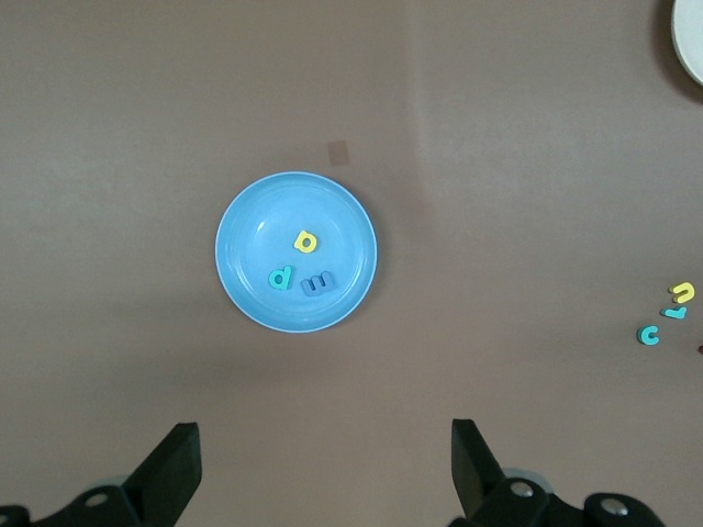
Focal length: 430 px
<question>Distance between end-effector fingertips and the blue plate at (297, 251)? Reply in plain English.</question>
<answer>From the end effector fingertips to the blue plate at (297, 251) it is 391 mm.</answer>
